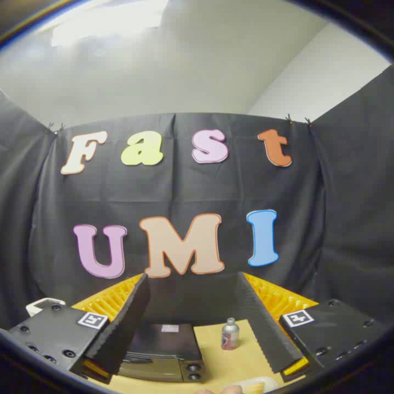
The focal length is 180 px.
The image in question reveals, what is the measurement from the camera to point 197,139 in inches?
38.67

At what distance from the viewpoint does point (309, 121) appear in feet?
3.37

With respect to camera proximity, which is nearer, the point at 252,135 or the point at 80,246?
the point at 80,246

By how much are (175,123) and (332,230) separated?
1.18 metres

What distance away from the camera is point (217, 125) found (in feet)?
3.40

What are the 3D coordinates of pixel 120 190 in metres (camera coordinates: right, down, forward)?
(-0.384, -0.039, 0.848)

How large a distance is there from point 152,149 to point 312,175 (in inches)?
38.21

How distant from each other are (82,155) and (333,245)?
160.1cm

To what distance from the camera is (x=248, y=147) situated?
0.98 meters

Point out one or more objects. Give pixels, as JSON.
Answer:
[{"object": "pale wooden table", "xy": [221, 363]}, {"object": "wall", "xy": [363, 219]}]

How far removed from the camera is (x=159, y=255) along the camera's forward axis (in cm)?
74.6

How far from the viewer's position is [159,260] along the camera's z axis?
73.8cm

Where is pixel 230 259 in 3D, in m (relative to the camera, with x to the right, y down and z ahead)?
(0.155, 0.329, 0.768)

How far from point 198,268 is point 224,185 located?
472 mm

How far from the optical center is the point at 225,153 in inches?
37.80

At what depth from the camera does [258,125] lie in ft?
3.50

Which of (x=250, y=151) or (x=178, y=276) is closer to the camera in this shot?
(x=178, y=276)
